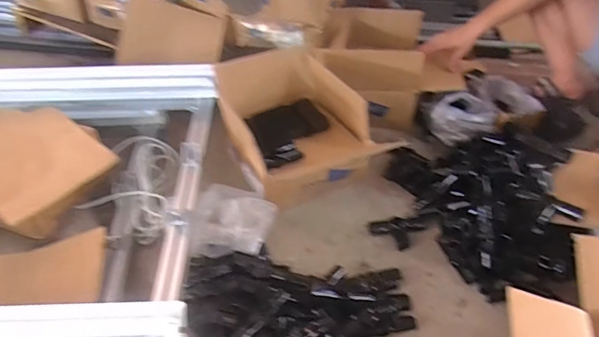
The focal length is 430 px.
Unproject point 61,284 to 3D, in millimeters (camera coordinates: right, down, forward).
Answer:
(-489, 238, 886)

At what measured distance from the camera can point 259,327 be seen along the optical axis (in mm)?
778

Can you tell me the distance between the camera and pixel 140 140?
1.235m

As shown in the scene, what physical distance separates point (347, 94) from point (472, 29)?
1.732ft

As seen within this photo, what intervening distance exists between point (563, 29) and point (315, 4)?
873mm

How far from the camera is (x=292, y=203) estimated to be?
1043 mm

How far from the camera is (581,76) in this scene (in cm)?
152.6

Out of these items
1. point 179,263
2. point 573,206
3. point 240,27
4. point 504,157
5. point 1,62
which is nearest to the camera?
point 179,263

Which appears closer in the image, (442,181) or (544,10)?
(442,181)

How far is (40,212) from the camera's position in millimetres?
954

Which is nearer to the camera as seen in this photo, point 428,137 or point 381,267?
point 381,267

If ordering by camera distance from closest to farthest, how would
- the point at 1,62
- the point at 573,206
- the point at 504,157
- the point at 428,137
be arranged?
the point at 573,206
the point at 504,157
the point at 428,137
the point at 1,62

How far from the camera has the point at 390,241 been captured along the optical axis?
101.9 centimetres

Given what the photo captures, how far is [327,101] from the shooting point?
130.0cm

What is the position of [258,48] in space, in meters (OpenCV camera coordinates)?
(-0.144, -0.426, 1.526)

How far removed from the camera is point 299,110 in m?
1.264

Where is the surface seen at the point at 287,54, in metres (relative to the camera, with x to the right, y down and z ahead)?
(-0.036, -0.336, 1.273)

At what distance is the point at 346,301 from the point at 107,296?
46.7cm

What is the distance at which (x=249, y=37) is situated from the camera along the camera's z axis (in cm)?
147.2

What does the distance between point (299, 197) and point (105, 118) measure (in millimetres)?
695

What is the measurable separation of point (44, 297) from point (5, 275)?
134 millimetres

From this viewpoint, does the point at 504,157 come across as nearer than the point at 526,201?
No

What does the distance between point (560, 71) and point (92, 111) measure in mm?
1596
